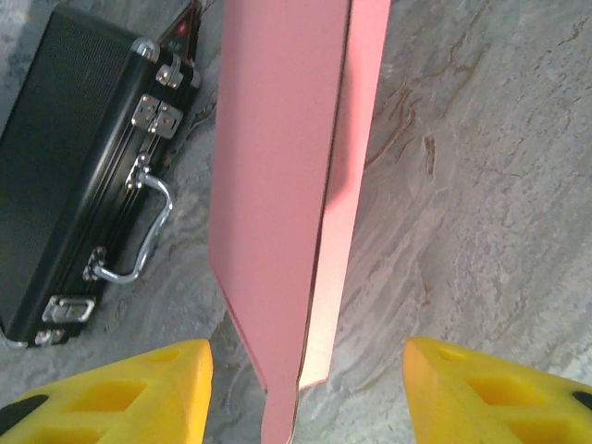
Q: How deep is the black case @ (66,166) relative to the fingertips, in the gripper's pointing direction in cm? Answer in JSON.
A: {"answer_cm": 23.0}
Q: In this wrist-cam shot, is the black case @ (66,166) right of the fingers? Answer in JSON.
A: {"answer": false}
